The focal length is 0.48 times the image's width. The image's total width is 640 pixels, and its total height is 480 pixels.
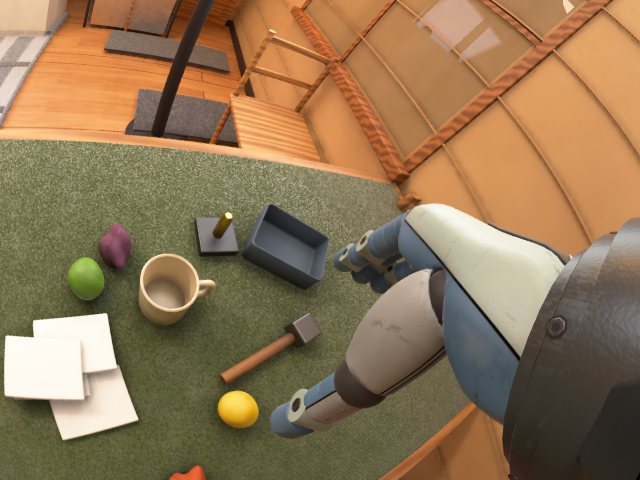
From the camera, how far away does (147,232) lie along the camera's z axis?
1.642 ft

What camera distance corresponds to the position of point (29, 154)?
0.396 m

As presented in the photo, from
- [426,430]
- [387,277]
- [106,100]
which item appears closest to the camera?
[387,277]

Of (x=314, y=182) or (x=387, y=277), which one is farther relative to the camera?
(x=314, y=182)

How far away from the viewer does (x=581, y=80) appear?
58.4 centimetres

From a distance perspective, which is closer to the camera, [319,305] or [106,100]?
[319,305]

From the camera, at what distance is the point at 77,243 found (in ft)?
1.335

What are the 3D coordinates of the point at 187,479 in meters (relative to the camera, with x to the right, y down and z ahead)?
(-0.189, 0.342, 0.311)

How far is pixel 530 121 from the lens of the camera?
74.7 cm

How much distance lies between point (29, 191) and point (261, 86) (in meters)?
2.037

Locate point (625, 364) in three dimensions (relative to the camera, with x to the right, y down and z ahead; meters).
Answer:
(0.035, 0.014, 0.020)

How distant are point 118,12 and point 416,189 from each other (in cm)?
268.4

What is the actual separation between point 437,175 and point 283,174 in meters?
0.579

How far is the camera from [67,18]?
1.480 m

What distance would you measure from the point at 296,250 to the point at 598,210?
0.847 meters

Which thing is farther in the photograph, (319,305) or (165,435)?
(319,305)

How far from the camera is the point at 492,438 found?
795 millimetres

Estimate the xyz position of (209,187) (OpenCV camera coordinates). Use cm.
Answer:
(-24.3, -11.6, 63.4)

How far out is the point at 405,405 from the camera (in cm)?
63.8

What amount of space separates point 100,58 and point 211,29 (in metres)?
1.430

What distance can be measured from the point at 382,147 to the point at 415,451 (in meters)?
1.041

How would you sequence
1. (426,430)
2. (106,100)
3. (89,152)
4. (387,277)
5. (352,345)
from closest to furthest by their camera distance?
(352,345), (387,277), (89,152), (426,430), (106,100)

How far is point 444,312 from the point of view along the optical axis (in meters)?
0.067
